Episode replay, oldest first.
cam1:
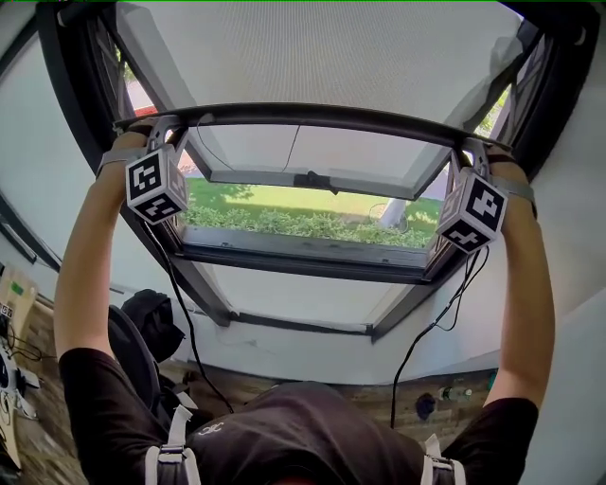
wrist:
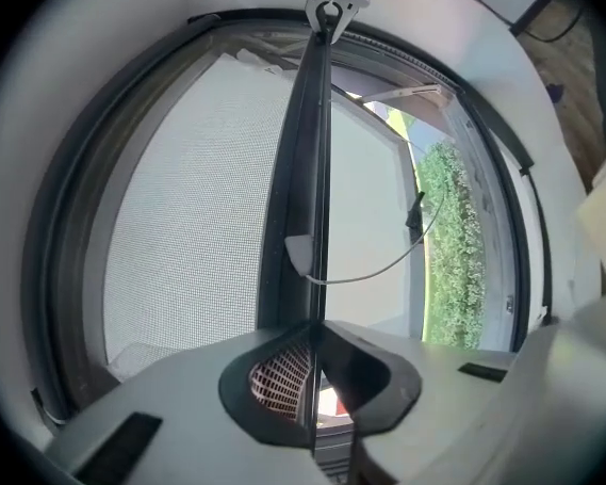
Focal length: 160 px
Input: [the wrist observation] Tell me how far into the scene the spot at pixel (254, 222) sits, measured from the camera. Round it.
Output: 11 in.
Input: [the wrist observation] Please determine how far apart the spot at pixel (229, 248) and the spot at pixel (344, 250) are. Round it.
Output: 9 in.
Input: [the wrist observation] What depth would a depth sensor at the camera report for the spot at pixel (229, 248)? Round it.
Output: 10 in.
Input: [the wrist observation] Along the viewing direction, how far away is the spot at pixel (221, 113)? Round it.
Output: 11 in.
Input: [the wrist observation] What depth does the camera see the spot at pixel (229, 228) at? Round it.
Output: 10 in.
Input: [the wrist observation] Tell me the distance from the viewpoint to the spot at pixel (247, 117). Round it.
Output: 12 in.
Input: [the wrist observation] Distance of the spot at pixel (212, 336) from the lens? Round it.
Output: 9 in.
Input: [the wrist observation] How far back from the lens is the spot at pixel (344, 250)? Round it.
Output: 14 in.
